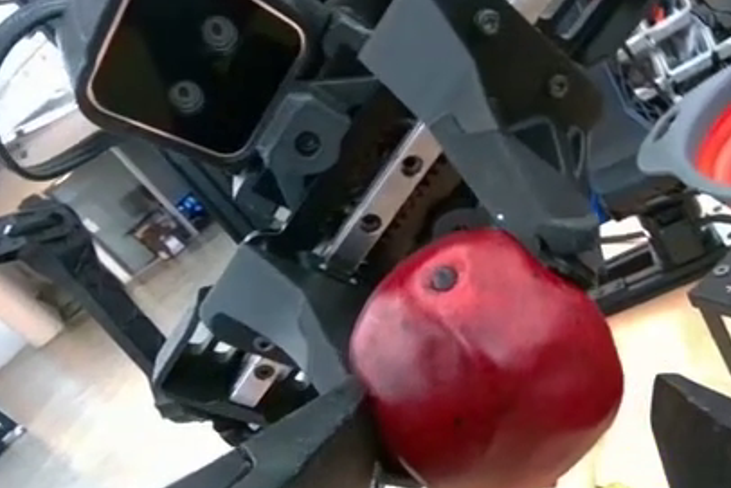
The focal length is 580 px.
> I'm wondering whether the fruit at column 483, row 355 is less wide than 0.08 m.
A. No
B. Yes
B.
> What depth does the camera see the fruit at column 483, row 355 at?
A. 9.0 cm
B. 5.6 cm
A.
